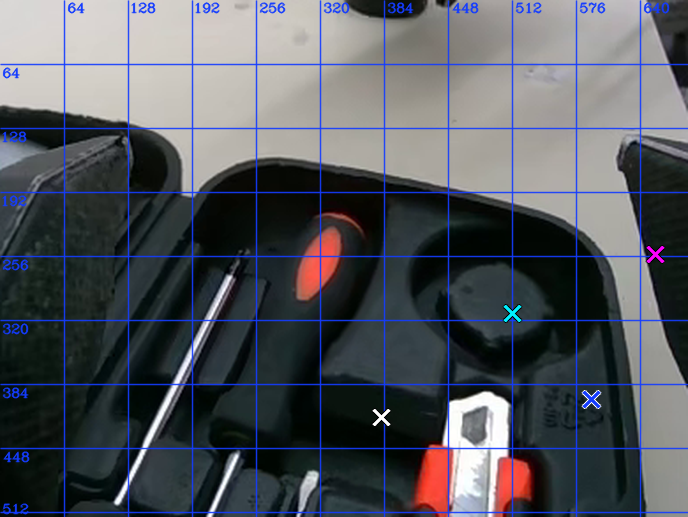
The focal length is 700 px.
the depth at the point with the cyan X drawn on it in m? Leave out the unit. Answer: 0.232
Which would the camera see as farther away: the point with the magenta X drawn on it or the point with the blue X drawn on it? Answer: point with the blue X drawn on it
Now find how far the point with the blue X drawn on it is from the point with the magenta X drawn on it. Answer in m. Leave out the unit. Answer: 0.122
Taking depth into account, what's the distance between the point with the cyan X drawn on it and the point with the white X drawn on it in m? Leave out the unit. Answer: 0.061
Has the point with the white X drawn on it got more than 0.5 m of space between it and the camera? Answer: No.
